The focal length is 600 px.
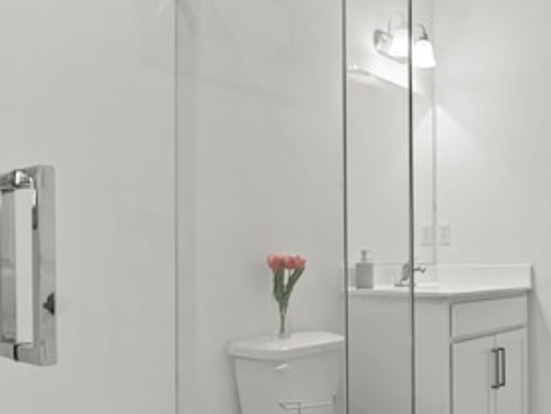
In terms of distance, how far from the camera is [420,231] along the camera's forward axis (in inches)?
118

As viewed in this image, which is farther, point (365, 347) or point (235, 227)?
point (235, 227)

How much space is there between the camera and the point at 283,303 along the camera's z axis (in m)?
1.34

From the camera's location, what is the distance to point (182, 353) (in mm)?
1524

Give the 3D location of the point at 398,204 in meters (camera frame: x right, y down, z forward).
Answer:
(0.27, 0.00, 1.31)

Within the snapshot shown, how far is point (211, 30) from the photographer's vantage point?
1544mm

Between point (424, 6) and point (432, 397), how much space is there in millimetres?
2023

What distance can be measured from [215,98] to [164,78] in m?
0.15

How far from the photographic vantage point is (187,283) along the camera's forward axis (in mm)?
1526

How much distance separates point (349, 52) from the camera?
1291 mm

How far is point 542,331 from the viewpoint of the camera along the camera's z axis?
256 centimetres

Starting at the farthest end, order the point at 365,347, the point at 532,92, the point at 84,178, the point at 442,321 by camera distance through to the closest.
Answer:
the point at 532,92, the point at 442,321, the point at 84,178, the point at 365,347

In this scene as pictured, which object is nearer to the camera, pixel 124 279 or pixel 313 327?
pixel 313 327

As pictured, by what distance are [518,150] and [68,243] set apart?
82.2 inches

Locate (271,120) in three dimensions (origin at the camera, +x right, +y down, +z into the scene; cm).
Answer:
(0, -19, 141)

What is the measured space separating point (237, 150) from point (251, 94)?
0.13 metres

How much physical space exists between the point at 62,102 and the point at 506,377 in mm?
1917

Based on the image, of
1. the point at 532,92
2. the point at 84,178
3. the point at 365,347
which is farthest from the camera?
the point at 532,92

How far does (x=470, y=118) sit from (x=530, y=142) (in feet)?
1.11

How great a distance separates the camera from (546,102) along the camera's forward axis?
8.71 ft

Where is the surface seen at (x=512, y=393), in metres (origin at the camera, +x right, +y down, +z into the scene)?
(1.01, 0.79, 2.39)

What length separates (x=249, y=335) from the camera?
1.41m

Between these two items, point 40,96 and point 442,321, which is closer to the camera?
point 40,96
